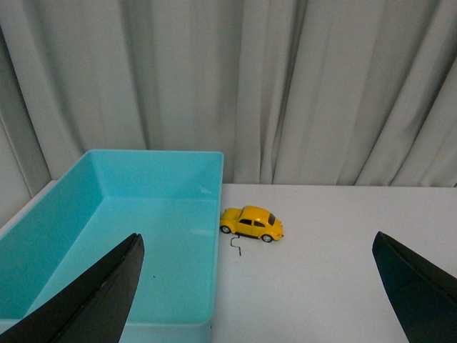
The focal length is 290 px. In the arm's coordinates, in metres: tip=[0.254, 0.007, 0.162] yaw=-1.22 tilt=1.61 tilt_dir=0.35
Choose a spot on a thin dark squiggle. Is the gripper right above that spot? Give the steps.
Thin dark squiggle: at (237, 246)
Where the gripper would land: below the picture
Error right in the picture ≈ 0.015 m
Error up in the picture ≈ 0.270 m
Picture right, in the arm's axes = (cos(yaw), sin(yaw)) = (cos(-1.22), sin(-1.22)) = (0.344, -0.939)
Picture up, in the arm's axes = (-sin(yaw), cos(yaw)) = (0.939, 0.344)
Move = error right × picture right + error up × picture up = 0.015 × (0.344, -0.939) + 0.270 × (0.939, 0.344) = (0.259, 0.079) m
Goal = tip + move = (0.254, 0.007) + (0.259, 0.079) = (0.513, 0.086) m
Length of the move = √(0.259² + 0.079²) = 0.271 m
Lined up (within 0.02 m)? 0.271 ≥ 0.02, so no
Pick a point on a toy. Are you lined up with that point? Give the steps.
Toy: at (252, 223)
Where the gripper would land: below the picture
Error right in the picture ≈ 0.039 m
Error up in the picture ≈ 0.290 m
Picture right, in the arm's axes = (cos(yaw), sin(yaw)) = (cos(-1.22), sin(-1.22)) = (0.344, -0.939)
Picture up, in the arm's axes = (-sin(yaw), cos(yaw)) = (0.939, 0.344)
Move = error right × picture right + error up × picture up = 0.039 × (0.344, -0.939) + 0.290 × (0.939, 0.344) = (0.286, 0.063) m
Goal = tip + move = (0.254, 0.007) + (0.286, 0.063) = (0.540, 0.070) m
Length of the move = √(0.286² + 0.063²) = 0.293 m
Lined up (within 0.02 m)? 0.293 ≥ 0.02, so no
